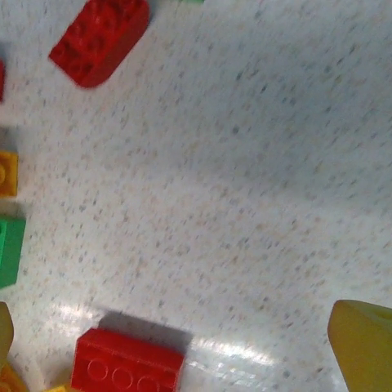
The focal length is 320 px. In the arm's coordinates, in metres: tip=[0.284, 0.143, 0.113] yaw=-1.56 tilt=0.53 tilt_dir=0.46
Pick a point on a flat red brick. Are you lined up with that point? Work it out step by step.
Flat red brick: at (127, 363)
Going straight down, the gripper lands at: (210, 259)
Gap right in the picture ≈ -0.048 m
Gap up in the picture ≈ -0.059 m
Picture right, in the arm's axes = (cos(yaw), sin(yaw)) = (cos(-1.56), sin(-1.56)) = (0.011, -1.000)
Picture up, in the arm's axes = (-sin(yaw), cos(yaw)) = (1.000, 0.011)
Move = gap right × picture right + gap up × picture up = -0.048 × (0.011, -1.000) + (-0.059) × (1.000, 0.011) = (-0.060, 0.047) m
Target = tip + move = (0.284, 0.143) + (-0.060, 0.047) = (0.224, 0.190) m
Distance to move = √((-0.060)² + 0.047²) = 0.076 m
Lined up (within 0.02 m)? 0.076 ≥ 0.02, so no
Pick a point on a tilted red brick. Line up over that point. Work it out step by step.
Tilted red brick: at (99, 37)
Going straight down, the gripper lands at: (210, 259)
Gap right in the picture ≈ -0.063 m
Gap up in the picture ≈ 0.133 m
Picture right, in the arm's axes = (cos(yaw), sin(yaw)) = (cos(-1.56), sin(-1.56)) = (0.011, -1.000)
Picture up, in the arm's axes = (-sin(yaw), cos(yaw)) = (1.000, 0.011)
Move = gap right × picture right + gap up × picture up = -0.063 × (0.011, -1.000) + 0.133 × (1.000, 0.011) = (0.132, 0.064) m
Target = tip + move = (0.284, 0.143) + (0.132, 0.064) = (0.416, 0.207) m
Distance to move = √(0.132² + 0.064²) = 0.147 m
Lined up before the move (within 0.02 m)? 0.147 ≥ 0.02, so no
